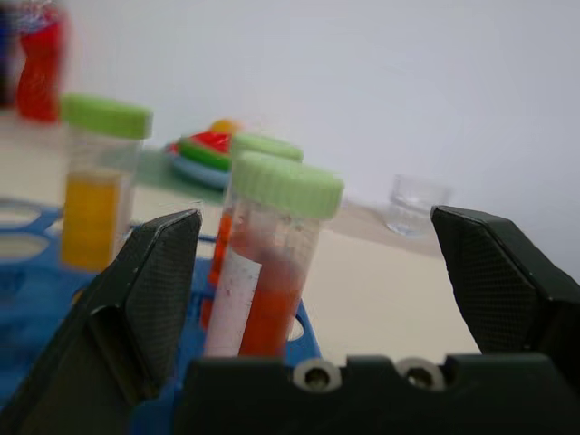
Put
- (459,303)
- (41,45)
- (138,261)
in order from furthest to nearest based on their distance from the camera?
(41,45) > (459,303) > (138,261)

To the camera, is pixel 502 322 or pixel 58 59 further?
pixel 58 59

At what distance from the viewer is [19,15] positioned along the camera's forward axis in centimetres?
54.8

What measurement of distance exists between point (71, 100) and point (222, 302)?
0.10 meters

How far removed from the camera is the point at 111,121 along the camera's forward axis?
0.468ft

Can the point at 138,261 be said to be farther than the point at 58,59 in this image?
No

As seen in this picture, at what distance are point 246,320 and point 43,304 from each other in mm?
83

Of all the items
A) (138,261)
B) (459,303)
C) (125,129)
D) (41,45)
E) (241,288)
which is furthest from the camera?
(41,45)

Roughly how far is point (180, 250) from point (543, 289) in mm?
77

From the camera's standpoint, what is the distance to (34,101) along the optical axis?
23.31 inches

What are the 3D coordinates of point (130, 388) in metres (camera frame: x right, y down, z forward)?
(-0.029, 0.032, 0.067)

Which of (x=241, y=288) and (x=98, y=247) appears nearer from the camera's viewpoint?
(x=241, y=288)

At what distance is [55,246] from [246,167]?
0.13 metres

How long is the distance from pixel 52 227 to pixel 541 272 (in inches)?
8.44

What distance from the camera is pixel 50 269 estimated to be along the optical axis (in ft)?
0.51

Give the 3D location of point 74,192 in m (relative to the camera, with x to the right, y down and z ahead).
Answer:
(-0.093, -0.011, 0.156)

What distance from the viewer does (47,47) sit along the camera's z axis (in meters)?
0.57

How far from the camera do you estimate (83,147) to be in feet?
0.48

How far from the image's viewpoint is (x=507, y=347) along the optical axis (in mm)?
69

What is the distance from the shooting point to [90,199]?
0.16m

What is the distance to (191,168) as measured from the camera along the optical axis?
1.556 feet

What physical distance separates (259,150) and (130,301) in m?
0.11

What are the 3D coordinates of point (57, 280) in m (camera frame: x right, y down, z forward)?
(-0.098, 0.027, 0.151)
